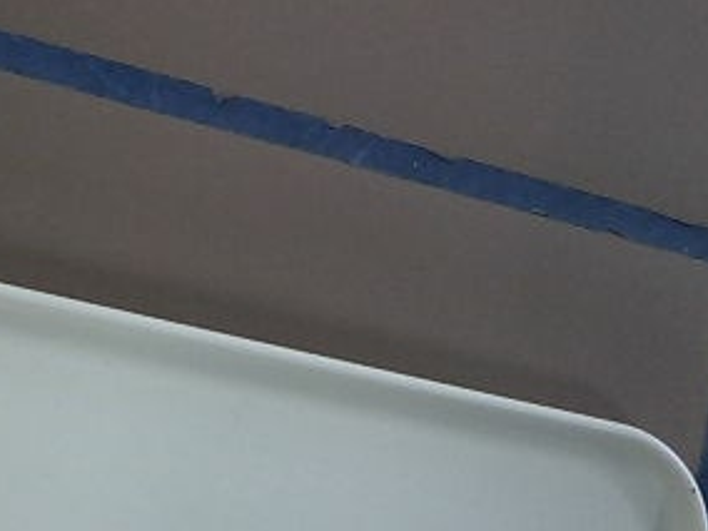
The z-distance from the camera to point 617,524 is 338 mm.
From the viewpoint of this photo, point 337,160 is 310 mm away.
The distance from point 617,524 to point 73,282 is 165 mm.
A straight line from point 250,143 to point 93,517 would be 103 mm long.
